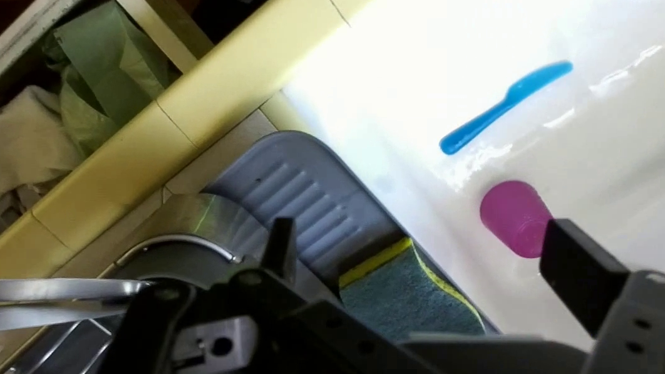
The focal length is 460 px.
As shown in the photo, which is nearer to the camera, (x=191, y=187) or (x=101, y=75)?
(x=191, y=187)

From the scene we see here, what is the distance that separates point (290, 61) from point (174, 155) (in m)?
0.122

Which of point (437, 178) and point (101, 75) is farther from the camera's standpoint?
point (437, 178)

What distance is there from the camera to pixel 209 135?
0.372 meters

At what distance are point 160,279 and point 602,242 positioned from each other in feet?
1.888

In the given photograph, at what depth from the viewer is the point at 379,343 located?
8.6 cm

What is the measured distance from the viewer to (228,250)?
28.5cm

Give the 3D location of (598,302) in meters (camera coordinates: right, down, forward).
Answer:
(0.074, 0.032, 0.128)

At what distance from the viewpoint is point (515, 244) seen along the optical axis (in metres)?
0.521

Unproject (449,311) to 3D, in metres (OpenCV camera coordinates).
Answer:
(0.092, 0.098, 0.363)

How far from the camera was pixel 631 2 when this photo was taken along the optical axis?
19.88 inches

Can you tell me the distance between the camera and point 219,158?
38.5 cm

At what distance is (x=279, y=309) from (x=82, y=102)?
0.462 metres

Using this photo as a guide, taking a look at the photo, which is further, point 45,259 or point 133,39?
point 133,39

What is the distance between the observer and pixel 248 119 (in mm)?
374

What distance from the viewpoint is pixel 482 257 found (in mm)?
610

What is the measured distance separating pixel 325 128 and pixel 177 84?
0.415 ft

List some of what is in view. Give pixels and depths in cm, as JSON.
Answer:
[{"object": "blue knife", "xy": [505, 106], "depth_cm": 54.6}, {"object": "sponge", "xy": [405, 299], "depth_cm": 35.9}, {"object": "ridged tray", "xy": [295, 197], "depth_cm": 35.0}, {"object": "pink cup", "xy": [515, 215], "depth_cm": 52.9}]
